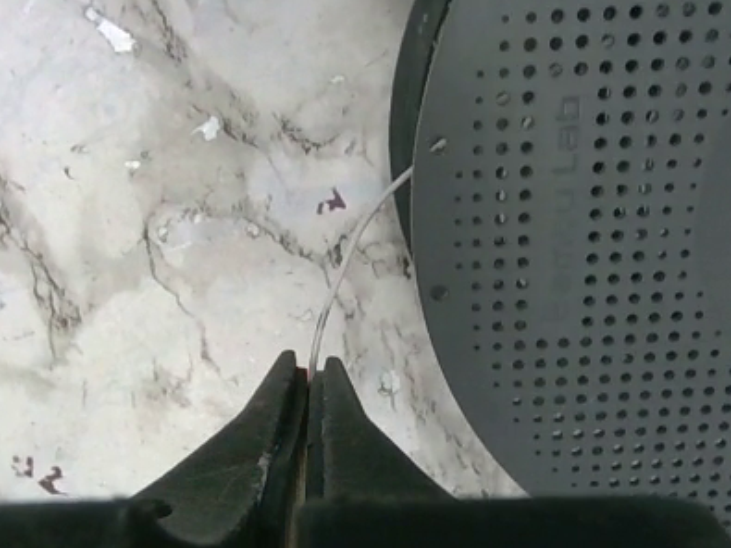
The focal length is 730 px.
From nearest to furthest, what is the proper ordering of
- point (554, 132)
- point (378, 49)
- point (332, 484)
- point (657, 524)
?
point (657, 524) < point (332, 484) < point (554, 132) < point (378, 49)

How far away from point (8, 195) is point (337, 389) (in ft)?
0.553

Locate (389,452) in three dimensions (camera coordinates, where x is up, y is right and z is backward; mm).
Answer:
(-23, 3, -93)

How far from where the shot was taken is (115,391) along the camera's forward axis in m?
0.243

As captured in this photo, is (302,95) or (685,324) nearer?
(685,324)

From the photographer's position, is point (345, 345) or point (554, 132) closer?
point (554, 132)

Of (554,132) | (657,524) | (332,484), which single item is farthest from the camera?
(554,132)

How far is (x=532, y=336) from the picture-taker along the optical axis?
5.95 inches

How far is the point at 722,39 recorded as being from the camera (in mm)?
134

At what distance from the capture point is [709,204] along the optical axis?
0.146 meters

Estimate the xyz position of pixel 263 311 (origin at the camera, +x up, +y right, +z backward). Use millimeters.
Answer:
(-13, -34, -240)

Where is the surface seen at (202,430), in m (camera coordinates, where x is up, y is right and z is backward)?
(-0.053, -0.055, -0.245)

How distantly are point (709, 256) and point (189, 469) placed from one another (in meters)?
0.114

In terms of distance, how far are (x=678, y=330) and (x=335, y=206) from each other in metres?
0.115

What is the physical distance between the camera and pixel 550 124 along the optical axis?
139 mm

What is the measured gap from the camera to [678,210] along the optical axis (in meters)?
0.146

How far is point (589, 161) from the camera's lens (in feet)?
0.460

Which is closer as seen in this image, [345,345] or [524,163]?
[524,163]

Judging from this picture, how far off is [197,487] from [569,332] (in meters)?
0.094

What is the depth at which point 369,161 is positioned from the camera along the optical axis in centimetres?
23.3

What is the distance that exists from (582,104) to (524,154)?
14 millimetres

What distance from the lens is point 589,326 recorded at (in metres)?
0.152

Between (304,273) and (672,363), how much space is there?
0.119m
